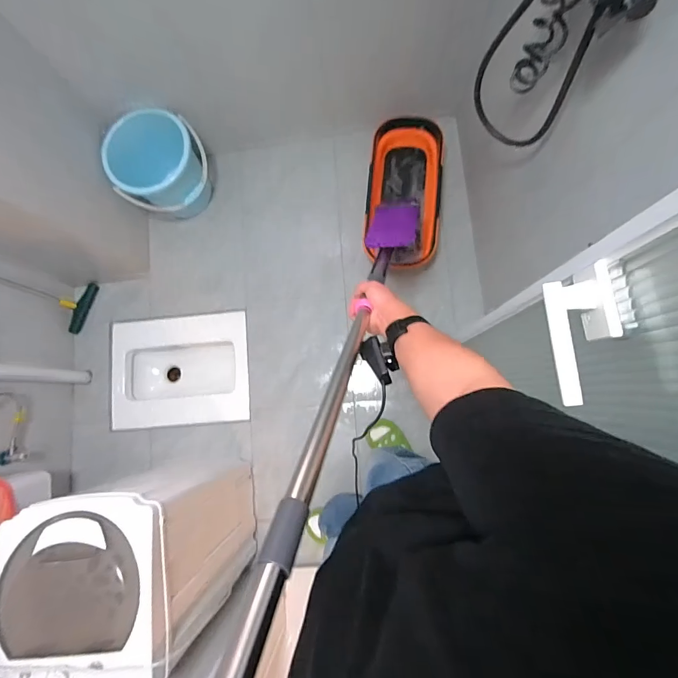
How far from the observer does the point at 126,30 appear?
3.601 ft

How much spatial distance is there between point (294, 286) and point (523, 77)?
0.925m

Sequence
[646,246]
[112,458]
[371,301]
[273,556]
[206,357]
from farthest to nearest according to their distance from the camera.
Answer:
[206,357] > [112,458] > [371,301] > [646,246] > [273,556]

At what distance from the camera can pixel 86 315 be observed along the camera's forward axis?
1479 mm

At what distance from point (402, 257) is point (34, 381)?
4.368ft

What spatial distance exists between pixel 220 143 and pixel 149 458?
1163 mm

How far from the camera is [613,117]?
61.3 centimetres

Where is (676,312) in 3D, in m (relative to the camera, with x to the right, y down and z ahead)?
(0.294, -0.023, 0.327)

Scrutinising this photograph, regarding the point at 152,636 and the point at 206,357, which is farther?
the point at 206,357

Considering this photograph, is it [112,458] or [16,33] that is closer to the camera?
[16,33]

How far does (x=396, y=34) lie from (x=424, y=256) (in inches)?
24.79

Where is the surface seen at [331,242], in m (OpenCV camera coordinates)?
(-0.027, -0.351, 1.373)

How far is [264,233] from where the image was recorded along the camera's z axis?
1.431m

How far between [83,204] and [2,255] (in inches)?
12.18

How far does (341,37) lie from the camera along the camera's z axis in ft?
3.591

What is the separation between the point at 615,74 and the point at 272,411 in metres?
1.272

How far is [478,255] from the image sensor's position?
4.282 ft

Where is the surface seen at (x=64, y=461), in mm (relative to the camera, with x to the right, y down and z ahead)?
(-1001, 448, 1368)

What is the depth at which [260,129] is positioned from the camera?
4.243ft

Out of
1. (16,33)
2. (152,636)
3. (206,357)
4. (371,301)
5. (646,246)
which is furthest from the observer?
(206,357)

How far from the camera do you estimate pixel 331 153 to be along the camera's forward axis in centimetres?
129.3

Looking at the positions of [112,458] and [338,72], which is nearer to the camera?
[338,72]

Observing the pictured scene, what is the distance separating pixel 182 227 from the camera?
4.795 feet
